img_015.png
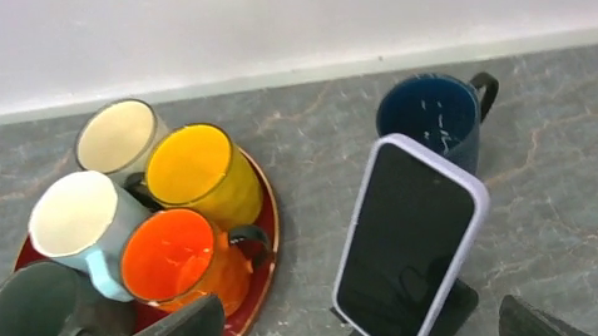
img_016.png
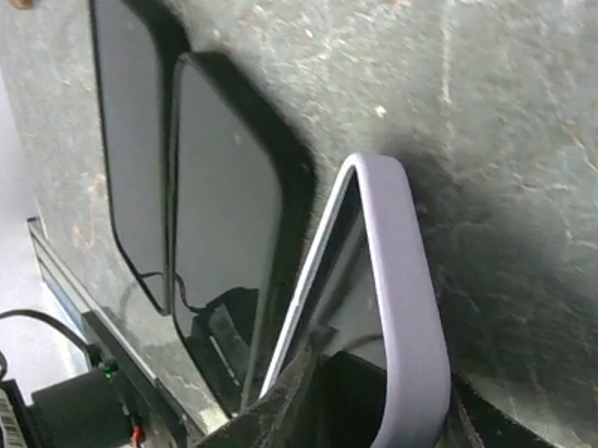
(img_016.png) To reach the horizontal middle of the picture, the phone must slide right.
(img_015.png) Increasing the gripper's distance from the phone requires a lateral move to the left.
